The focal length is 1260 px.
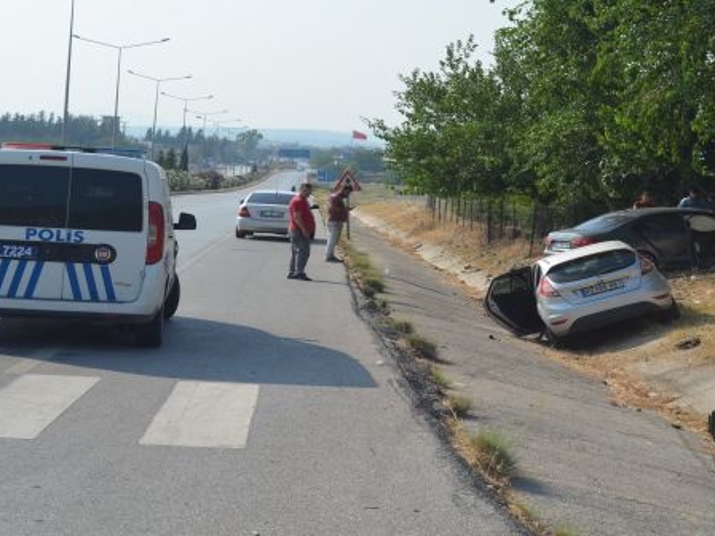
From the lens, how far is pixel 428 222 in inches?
2009

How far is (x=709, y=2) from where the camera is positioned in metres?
17.5

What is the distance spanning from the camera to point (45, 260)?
11.4m

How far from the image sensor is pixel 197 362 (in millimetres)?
11230

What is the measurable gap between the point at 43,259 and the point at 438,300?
39.7 ft

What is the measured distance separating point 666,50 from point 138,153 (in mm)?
8966

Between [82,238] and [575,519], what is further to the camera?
[82,238]

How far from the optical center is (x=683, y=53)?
60.1 ft

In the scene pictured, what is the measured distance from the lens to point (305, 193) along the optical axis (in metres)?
20.8

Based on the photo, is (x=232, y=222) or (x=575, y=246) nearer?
(x=575, y=246)

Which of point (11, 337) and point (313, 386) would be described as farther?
point (11, 337)

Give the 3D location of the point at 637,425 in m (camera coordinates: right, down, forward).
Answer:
(2.60, 1.46, 11.68)

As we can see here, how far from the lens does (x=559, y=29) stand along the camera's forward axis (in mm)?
25060

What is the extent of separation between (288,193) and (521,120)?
800 centimetres

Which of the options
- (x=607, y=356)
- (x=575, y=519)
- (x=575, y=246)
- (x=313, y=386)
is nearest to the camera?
(x=575, y=519)

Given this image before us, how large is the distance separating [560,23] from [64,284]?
16.1 m

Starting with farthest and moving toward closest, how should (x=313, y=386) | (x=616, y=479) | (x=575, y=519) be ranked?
1. (x=313, y=386)
2. (x=616, y=479)
3. (x=575, y=519)

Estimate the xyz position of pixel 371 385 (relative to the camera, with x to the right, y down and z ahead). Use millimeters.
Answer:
(113, 975, 10476)

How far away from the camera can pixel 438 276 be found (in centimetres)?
3163

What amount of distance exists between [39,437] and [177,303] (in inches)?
284

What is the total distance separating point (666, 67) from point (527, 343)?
477cm

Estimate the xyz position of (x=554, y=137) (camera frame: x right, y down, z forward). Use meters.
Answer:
(3.94, -2.60, 25.16)

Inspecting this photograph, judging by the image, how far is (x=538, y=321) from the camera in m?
18.8
